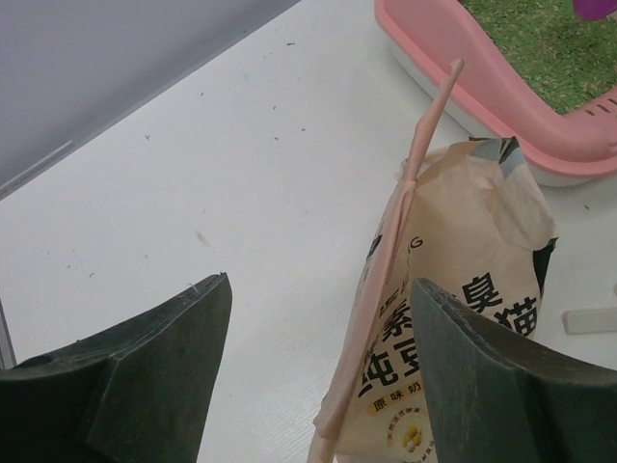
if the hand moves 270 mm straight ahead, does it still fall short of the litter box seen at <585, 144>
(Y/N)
N.
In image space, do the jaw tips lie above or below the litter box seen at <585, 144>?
In the photo, the jaw tips are below the litter box seen at <585, 144>.
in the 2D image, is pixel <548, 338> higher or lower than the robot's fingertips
In the 2D image, pixel <548, 338> appears lower than the robot's fingertips.
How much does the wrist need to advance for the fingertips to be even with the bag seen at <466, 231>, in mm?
That'd be 62 mm.
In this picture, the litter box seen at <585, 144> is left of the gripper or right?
Going by the photo, right.
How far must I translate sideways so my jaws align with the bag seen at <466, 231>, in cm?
Looks like 7.4 cm right.
